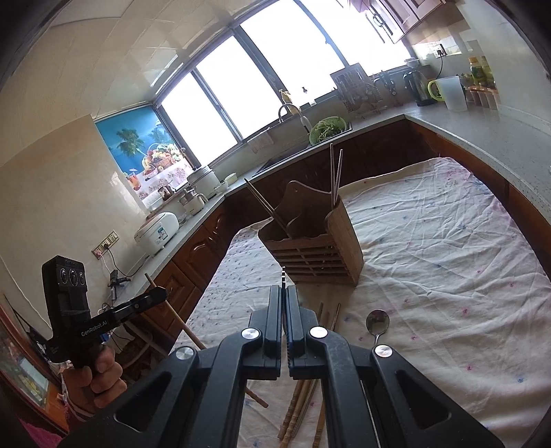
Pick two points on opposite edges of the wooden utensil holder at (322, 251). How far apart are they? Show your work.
Real size ≈ 18.3 cm
Edge pixels: (269, 222), (362, 256)
Size in pixels = √((362 − 269)² + (256 − 222)²) = 99 px
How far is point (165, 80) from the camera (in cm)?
170.0
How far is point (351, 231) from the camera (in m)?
0.34
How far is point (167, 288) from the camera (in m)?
1.05
